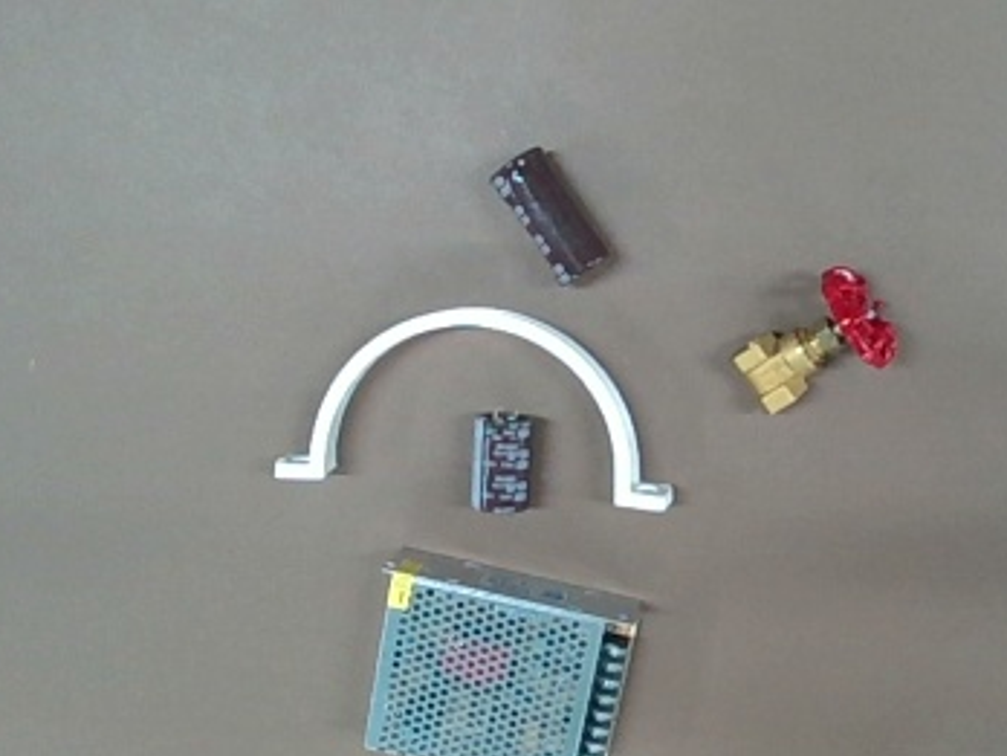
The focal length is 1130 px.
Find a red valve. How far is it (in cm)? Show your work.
Location: (857, 317)
Endpoints: (830, 271), (886, 362)
Apparent size = √((886 − 830)² + (362 − 271)²) = 107 px
True size ≈ 4.9 cm
Depth = focal length × true size ÷ apparent size = 1130 × 4.9 ÷ 107 = 51.7 cm
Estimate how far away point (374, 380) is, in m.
0.572
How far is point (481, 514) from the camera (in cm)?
58.6
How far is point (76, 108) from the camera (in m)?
0.547
